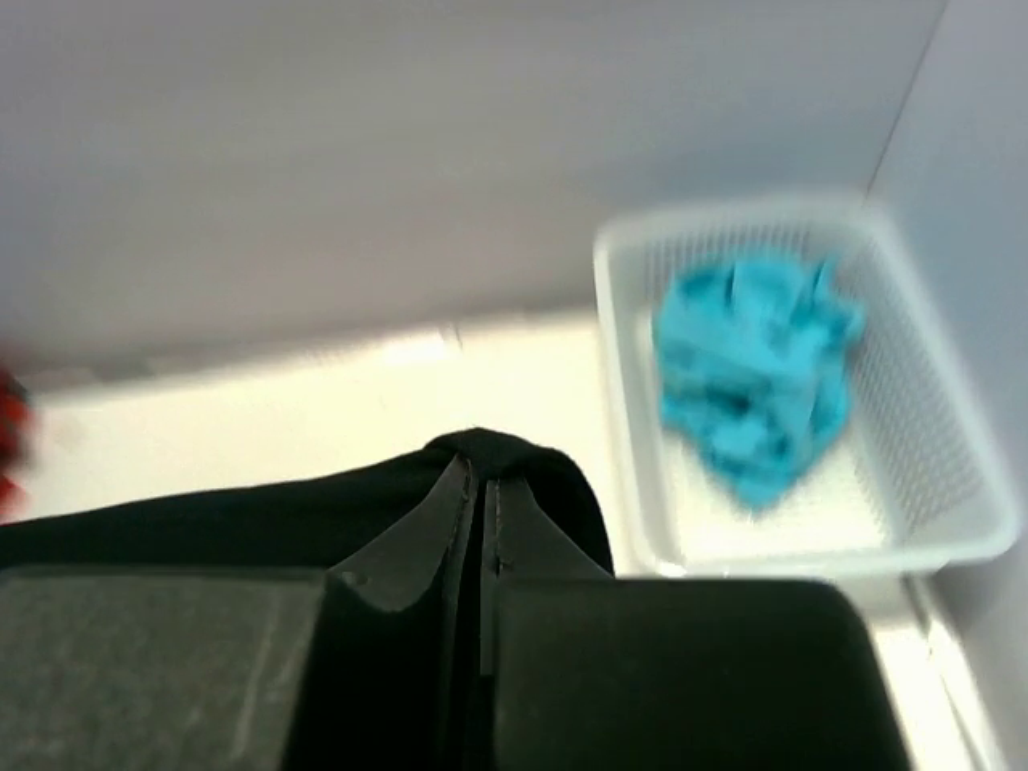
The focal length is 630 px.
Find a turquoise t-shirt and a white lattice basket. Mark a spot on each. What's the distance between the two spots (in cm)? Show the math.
Turquoise t-shirt: at (755, 378), depth ≈ 51.1 cm
White lattice basket: at (627, 466), depth ≈ 47.6 cm
Difference across the image ≈ 13.0 cm
Depth difference = 51.1 - 47.6 = 3.5 cm
Straight-line distance = √(difference across the image² + depth difference²) = √(13.0² + 3.5²) = 13.5 cm
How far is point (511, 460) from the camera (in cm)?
13.1
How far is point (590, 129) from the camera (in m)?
0.52
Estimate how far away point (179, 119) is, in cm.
48.8
